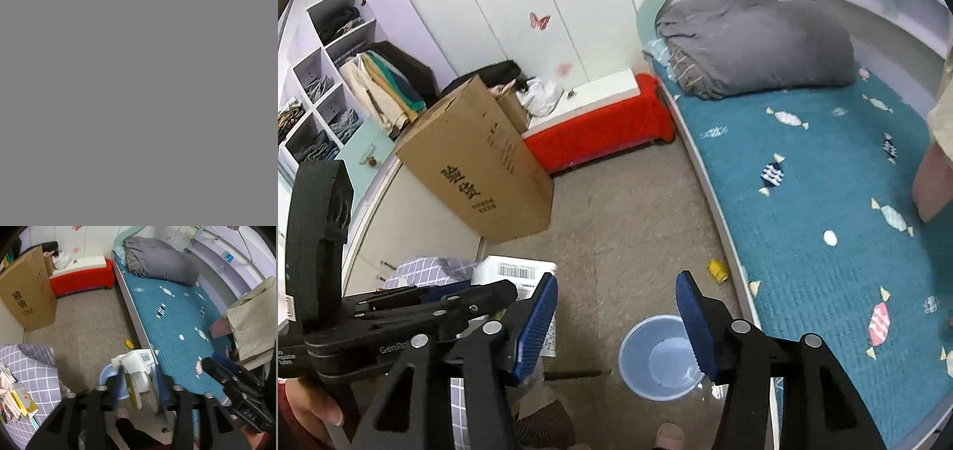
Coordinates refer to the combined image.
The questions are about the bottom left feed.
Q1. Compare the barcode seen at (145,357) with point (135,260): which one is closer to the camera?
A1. The barcode seen at (145,357) is nearer the lens.

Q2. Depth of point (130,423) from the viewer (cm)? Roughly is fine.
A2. Close to 62 centimeters.

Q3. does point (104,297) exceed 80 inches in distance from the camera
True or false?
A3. false

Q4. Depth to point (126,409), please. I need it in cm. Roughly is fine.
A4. About 79 centimeters.

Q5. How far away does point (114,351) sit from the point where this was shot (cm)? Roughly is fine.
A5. 98 centimeters, roughly.

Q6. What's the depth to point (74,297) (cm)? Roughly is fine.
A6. Somewhere near 108 centimeters.

